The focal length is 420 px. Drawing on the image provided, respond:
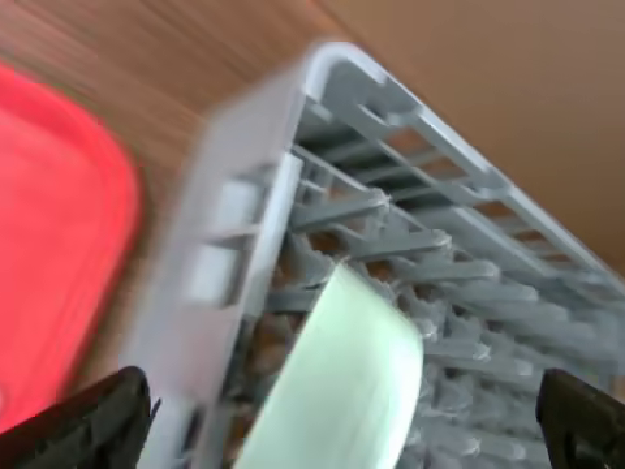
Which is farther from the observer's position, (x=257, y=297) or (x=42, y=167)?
(x=42, y=167)

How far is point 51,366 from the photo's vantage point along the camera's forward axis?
18.9 cm

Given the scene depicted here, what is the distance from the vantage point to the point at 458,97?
380 mm

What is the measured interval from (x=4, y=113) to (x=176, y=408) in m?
0.15

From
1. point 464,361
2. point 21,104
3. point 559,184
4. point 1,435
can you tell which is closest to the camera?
point 1,435

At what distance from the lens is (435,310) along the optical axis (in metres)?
0.33

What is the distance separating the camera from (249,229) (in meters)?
0.17

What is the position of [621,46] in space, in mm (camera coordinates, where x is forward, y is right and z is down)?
(294, 230, -140)

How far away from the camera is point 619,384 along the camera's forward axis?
43.4 cm

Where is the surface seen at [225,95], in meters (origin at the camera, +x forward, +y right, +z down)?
(0.272, -0.054, -0.088)

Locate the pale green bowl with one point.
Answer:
[348,378]

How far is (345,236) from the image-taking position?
29.2cm

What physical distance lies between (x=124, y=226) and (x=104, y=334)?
2.10 inches

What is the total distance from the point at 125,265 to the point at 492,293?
0.26 m

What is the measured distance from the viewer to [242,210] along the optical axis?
0.616 ft

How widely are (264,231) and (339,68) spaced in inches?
3.76

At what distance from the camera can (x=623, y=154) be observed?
0.40m

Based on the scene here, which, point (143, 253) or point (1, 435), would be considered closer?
point (1, 435)
